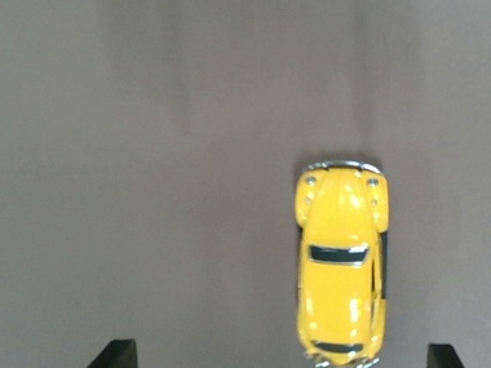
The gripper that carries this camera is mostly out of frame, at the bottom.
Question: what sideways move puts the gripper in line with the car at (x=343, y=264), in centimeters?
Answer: right 2.2 cm

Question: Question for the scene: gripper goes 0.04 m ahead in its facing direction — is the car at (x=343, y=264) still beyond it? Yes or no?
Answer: yes

